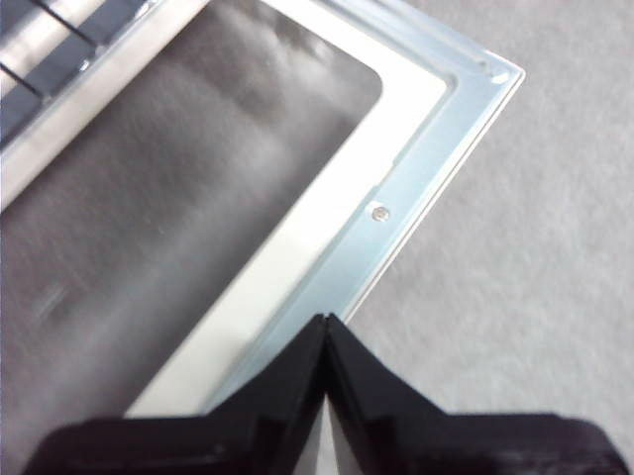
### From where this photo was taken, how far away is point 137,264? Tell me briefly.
The depth of point 137,264 is 20.8 cm.

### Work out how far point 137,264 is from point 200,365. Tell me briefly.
The distance from point 137,264 to point 200,365 is 7.0 cm.

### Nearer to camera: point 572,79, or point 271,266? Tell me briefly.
The nearer to the camera, of point 572,79 and point 271,266, is point 271,266.

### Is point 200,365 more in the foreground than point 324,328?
No.

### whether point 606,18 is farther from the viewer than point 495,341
Yes.

